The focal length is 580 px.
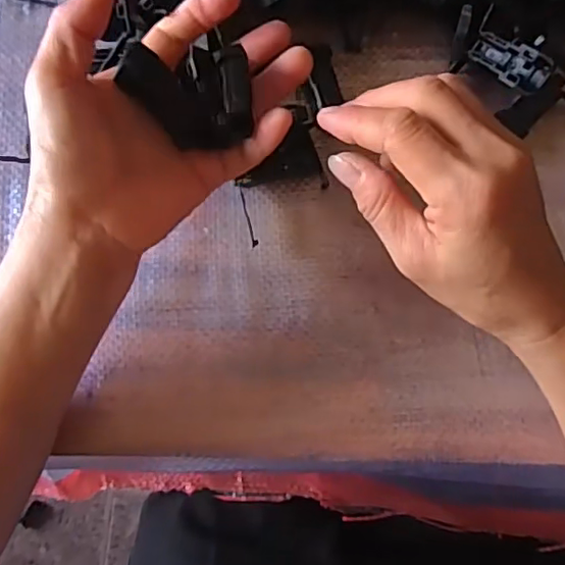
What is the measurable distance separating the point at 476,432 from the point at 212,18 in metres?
0.25

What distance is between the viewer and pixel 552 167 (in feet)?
1.12

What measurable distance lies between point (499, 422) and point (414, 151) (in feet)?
0.54

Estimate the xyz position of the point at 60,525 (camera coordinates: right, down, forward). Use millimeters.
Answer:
(-378, 413, 994)

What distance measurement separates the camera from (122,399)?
1.044ft

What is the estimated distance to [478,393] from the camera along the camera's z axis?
31.0 centimetres

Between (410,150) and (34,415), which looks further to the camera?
(34,415)

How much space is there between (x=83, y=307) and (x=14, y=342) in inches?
1.21

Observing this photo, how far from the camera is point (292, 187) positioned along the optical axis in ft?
1.09

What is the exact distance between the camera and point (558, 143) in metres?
0.34

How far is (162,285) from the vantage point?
322 millimetres

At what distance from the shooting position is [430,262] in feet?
0.80

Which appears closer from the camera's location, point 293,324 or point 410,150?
point 410,150

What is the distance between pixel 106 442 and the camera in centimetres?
32.5

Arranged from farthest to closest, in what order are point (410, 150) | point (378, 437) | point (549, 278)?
point (378, 437), point (549, 278), point (410, 150)

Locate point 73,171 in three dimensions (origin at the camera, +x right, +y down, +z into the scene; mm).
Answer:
(-86, -46, 236)

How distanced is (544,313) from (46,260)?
0.21m

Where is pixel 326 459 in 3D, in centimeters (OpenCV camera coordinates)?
(2.4, 9.5, 31.4)

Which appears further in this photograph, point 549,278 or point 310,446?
point 310,446

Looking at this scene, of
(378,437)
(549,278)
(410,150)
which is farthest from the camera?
(378,437)

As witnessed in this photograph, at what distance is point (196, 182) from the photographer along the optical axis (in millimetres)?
271

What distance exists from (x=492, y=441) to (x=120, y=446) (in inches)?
7.98

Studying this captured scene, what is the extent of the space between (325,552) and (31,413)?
0.26 meters
